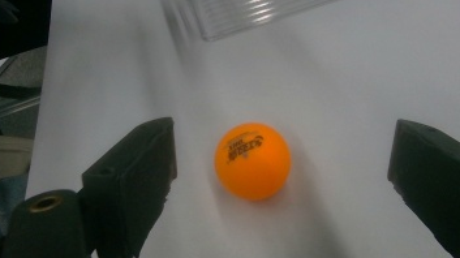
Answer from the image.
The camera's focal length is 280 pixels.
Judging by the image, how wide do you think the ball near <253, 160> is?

1.5 in

